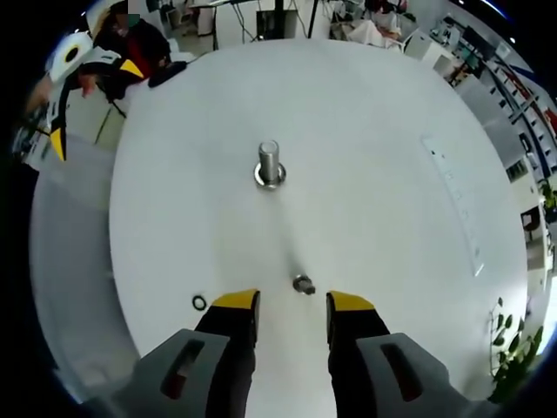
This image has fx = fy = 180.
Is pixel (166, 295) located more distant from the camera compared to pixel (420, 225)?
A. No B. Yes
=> A
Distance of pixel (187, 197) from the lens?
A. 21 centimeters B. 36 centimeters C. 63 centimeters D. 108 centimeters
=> A
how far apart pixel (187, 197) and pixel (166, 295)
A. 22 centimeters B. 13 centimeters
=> B
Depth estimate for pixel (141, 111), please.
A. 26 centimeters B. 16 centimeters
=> A
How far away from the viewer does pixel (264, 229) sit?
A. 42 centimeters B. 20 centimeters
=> B
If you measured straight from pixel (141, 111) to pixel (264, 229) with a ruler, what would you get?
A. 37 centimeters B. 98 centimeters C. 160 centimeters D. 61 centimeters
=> A
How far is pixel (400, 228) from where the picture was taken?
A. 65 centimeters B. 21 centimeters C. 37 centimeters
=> B
